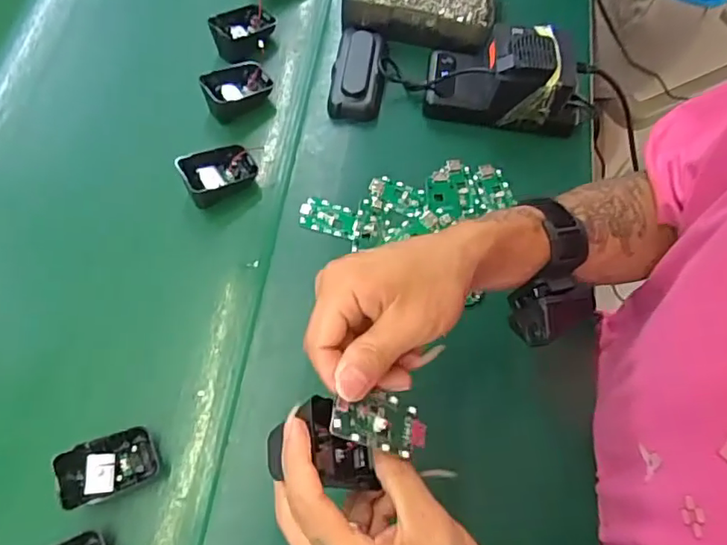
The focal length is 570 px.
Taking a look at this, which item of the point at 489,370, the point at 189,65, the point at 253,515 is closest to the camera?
the point at 253,515

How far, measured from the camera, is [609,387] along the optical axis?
0.417 meters

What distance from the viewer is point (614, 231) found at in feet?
1.338

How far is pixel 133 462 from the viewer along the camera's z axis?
1.439 ft

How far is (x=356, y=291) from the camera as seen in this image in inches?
11.94

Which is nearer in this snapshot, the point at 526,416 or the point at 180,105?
the point at 526,416

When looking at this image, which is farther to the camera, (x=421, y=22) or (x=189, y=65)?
(x=189, y=65)

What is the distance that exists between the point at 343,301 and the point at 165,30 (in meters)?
0.590

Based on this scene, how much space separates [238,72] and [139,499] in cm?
40.7

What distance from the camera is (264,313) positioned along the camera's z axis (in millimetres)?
491

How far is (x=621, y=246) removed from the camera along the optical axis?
1.354 feet

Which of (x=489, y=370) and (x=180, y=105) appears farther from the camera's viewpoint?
(x=180, y=105)

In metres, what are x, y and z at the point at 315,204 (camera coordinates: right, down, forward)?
(-0.045, -0.064, 0.532)

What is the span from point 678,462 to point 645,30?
27.56 inches

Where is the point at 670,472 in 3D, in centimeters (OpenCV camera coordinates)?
(17.8, 11.6, 33.4)

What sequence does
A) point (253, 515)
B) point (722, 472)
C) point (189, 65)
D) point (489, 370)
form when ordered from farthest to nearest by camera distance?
point (189, 65), point (489, 370), point (253, 515), point (722, 472)

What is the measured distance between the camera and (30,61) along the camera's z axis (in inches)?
23.96

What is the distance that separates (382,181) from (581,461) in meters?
0.317

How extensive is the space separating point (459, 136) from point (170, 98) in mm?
406

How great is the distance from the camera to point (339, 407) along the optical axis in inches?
11.45

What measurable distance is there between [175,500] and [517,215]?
13.04 inches

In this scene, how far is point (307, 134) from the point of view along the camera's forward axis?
1.860ft

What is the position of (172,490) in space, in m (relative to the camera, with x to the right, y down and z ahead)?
(-0.149, 0.170, 0.442)
